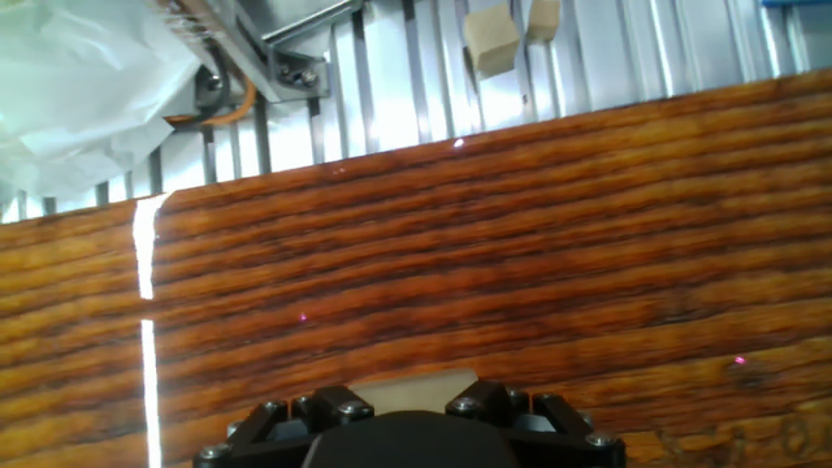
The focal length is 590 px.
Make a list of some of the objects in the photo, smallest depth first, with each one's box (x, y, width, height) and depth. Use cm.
- white plastic bag: [0, 0, 199, 196], 34.4 cm
- metal bracket: [268, 48, 62, 53], 42.1 cm

